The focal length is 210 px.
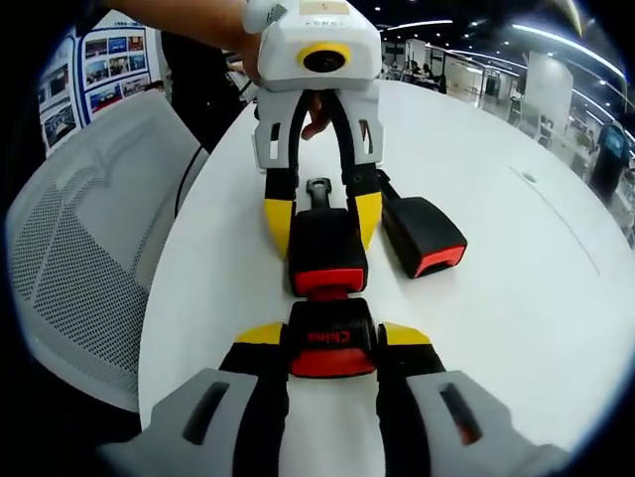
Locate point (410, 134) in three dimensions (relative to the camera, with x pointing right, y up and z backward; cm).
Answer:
(17.8, 20.5, -37.4)

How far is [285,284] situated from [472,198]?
0.801 feet

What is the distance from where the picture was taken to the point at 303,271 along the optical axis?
0.418ft

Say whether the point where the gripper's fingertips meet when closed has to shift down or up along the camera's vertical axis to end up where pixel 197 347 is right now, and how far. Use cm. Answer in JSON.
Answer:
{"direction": "down", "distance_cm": 2.1}

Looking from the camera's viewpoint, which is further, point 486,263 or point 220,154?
point 220,154

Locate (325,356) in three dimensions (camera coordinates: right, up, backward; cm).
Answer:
(0.1, -6.2, -9.4)

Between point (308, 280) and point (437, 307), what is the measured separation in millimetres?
95

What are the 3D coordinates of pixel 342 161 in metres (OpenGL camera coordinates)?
(0.015, 0.058, -0.162)

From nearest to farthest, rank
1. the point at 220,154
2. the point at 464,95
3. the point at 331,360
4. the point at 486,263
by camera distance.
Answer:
the point at 331,360 → the point at 486,263 → the point at 220,154 → the point at 464,95

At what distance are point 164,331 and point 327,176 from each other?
0.813ft

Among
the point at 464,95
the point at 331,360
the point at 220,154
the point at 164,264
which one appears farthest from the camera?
the point at 464,95

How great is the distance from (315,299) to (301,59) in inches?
5.66

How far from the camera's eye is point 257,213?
21.7 centimetres

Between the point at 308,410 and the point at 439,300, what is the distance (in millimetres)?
117

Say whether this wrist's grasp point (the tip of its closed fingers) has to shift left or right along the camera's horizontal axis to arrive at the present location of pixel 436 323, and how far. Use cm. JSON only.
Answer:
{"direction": "right", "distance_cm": 7.4}

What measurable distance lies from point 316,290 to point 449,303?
10.1 centimetres

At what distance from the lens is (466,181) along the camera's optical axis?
24.7 cm

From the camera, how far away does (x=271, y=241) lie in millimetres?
186

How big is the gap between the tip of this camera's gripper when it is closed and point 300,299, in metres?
0.032

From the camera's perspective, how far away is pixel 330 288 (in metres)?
0.133

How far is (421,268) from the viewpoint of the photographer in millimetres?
140

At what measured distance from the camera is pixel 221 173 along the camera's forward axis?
0.972ft

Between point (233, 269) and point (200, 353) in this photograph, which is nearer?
point (200, 353)

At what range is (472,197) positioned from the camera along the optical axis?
8.66 inches

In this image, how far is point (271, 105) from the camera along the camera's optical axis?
0.130 metres

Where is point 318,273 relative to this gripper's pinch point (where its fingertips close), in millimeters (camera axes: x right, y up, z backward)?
(-7, 37, -2)

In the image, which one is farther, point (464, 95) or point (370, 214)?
point (464, 95)
